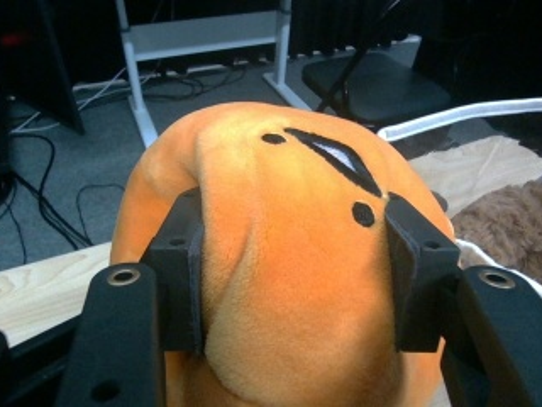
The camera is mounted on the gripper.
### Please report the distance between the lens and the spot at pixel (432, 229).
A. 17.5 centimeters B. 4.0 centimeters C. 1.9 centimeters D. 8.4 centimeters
D.

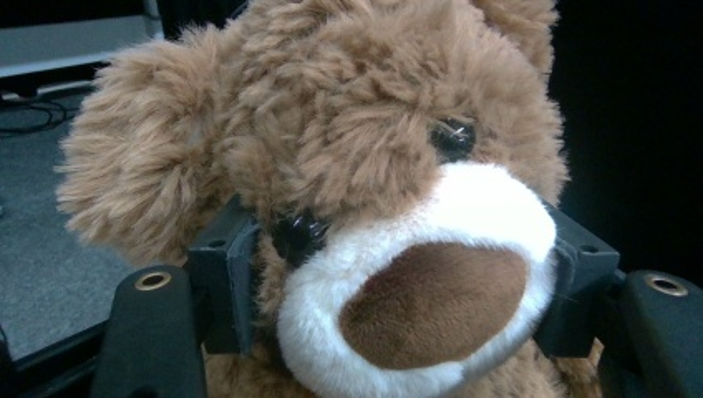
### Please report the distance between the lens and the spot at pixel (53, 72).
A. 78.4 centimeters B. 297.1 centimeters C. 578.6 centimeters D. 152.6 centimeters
D.

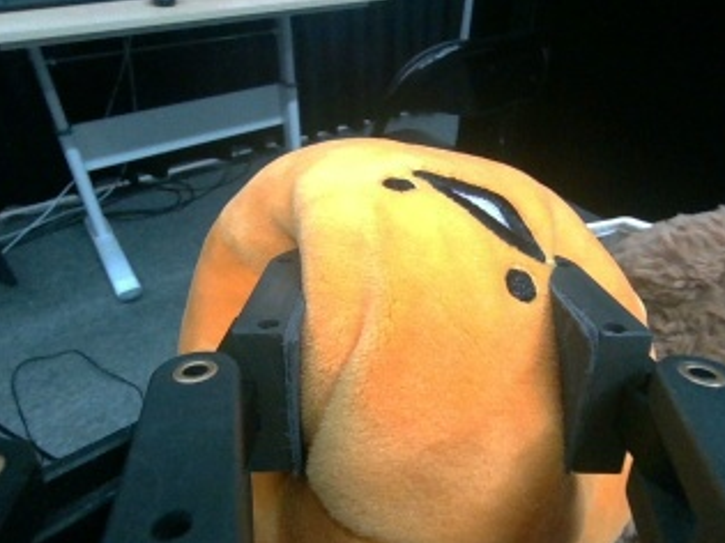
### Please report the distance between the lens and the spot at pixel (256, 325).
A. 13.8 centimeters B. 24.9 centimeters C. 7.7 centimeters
C.

